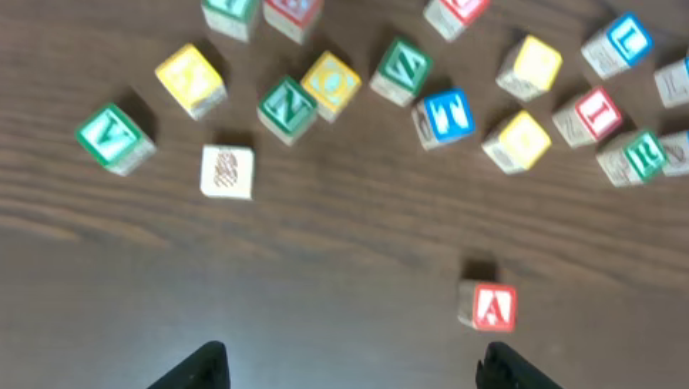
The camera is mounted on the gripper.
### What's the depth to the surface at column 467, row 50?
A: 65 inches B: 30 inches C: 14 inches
C: 14 inches

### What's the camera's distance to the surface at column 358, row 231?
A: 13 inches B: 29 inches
A: 13 inches

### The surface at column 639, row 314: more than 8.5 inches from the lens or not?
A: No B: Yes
B: Yes

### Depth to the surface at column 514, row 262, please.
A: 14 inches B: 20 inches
A: 14 inches

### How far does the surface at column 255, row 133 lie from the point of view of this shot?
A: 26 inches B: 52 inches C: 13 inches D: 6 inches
C: 13 inches

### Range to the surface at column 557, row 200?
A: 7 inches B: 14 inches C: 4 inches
B: 14 inches

